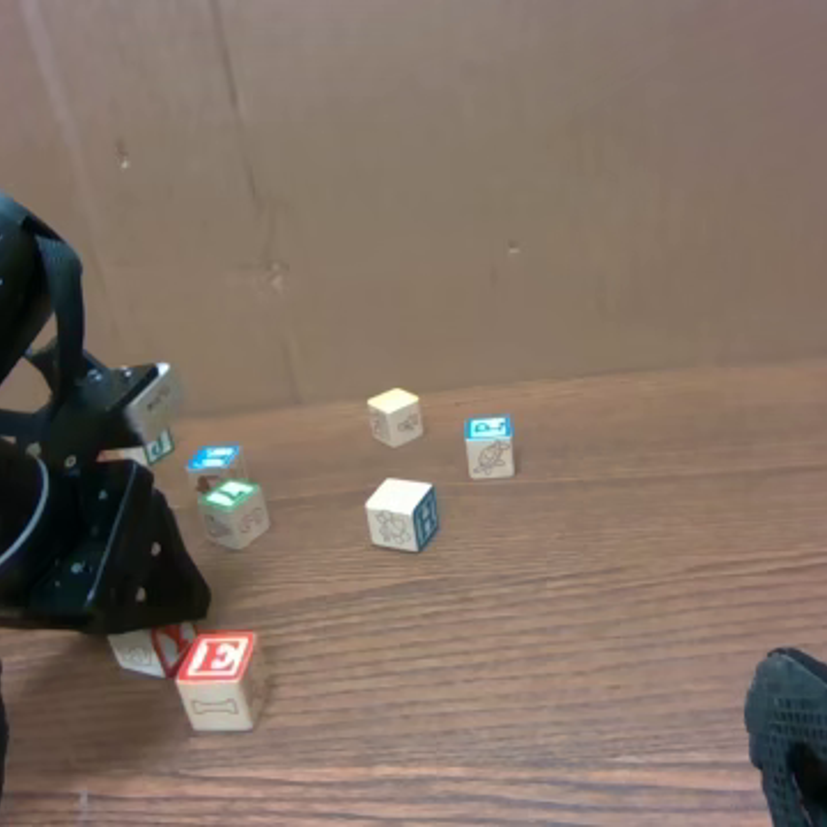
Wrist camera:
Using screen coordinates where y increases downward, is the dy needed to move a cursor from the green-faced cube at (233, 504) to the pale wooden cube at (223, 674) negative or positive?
Positive

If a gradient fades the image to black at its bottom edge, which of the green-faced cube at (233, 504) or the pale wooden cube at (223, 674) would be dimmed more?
The pale wooden cube

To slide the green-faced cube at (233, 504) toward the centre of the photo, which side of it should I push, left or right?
Left

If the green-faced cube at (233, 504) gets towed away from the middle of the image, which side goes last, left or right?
Right

